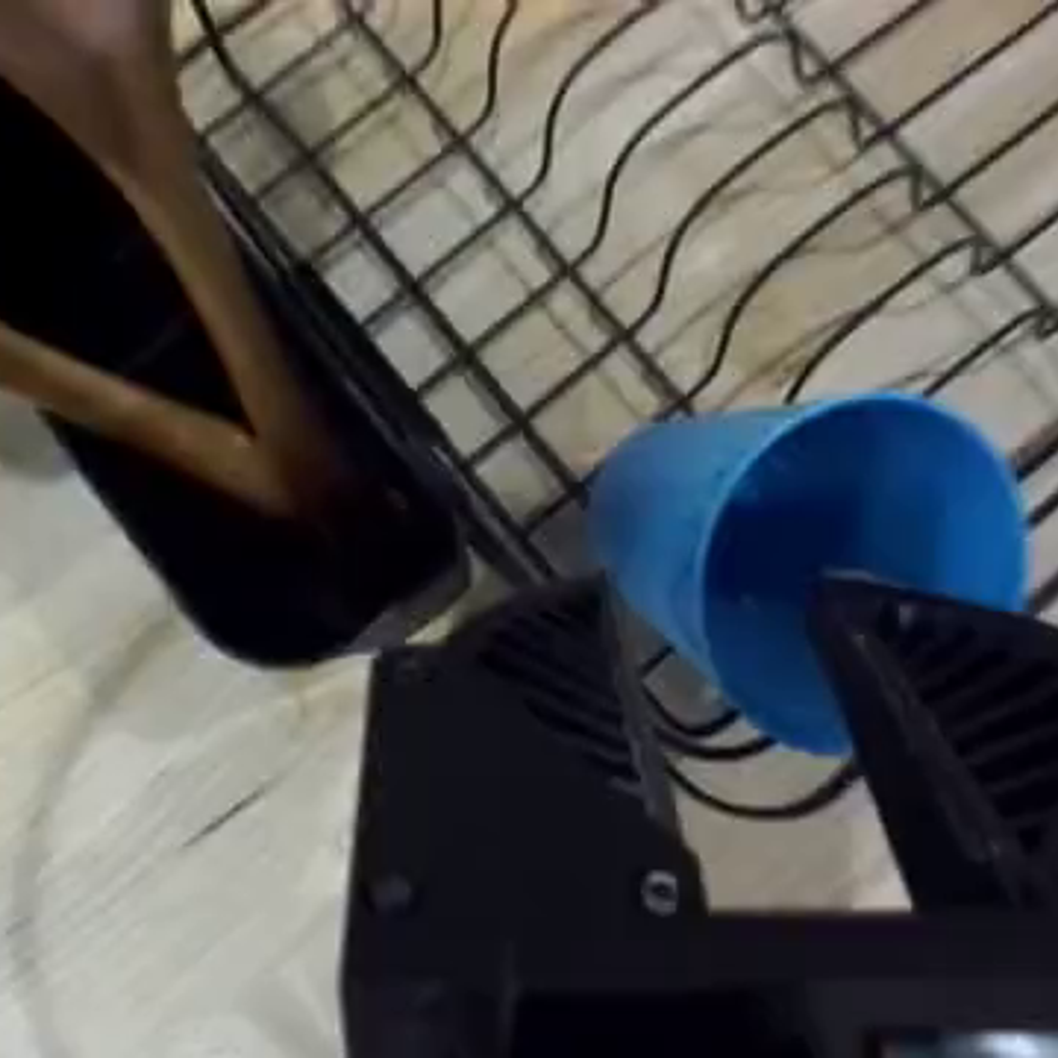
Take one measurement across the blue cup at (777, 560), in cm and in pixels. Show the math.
Physical span ≈ 7.3 cm
Endpoints: (677, 646), (950, 415)
Span in the image = √((950 - 677)² + (646 - 415)²) = 358 px
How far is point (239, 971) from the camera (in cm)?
31.0
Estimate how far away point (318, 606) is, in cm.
26.2
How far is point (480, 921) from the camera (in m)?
0.12
